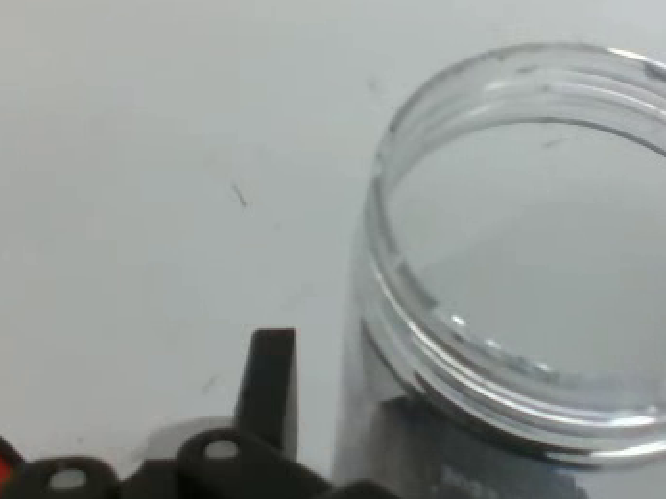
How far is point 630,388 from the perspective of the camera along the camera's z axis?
0.147 metres

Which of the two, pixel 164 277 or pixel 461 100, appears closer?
pixel 461 100

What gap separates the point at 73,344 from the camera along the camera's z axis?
347 mm

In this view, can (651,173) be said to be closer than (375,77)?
Yes

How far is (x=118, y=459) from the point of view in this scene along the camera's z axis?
326 mm

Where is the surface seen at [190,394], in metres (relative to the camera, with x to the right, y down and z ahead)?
(-0.041, 0.042, 0.339)

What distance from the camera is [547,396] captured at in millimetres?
149

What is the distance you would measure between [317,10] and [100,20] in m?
0.080

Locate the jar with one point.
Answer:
[586,275]

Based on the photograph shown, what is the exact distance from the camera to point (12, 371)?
0.342m

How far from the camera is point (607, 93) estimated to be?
17.1 cm

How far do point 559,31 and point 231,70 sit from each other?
12.4 cm

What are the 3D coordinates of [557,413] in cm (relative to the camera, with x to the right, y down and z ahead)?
(2.9, 2.1, 15.0)

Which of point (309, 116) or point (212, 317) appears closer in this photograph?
point (212, 317)

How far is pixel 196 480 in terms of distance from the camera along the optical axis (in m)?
0.136

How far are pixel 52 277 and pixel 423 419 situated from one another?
0.726ft

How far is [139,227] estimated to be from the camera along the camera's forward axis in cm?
37.3

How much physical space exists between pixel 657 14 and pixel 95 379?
0.253 metres
